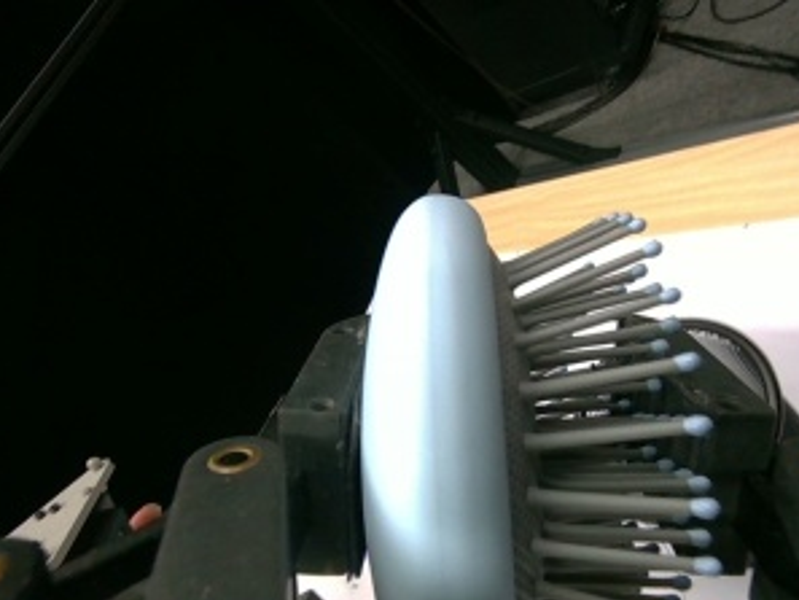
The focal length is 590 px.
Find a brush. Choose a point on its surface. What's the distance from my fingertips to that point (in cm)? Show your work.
Where the fingertips would meet: at (497, 356), depth ≈ 11.2 cm
Brush: at (542, 517), depth ≈ 7.8 cm
Forward = object depth - fingertip depth = 7.8 - 11.2 = -3.4 cm
Right of the fingertips ≈ 0.3 cm
Down from the fingertips ≈ 2.0 cm
Straight-line distance = √(forward² + right² + down²) = √((-3.4)² + 0.3² + 2.0²) = 4.0 cm
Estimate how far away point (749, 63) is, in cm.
135.7
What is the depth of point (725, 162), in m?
0.439
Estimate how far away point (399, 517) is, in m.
0.064
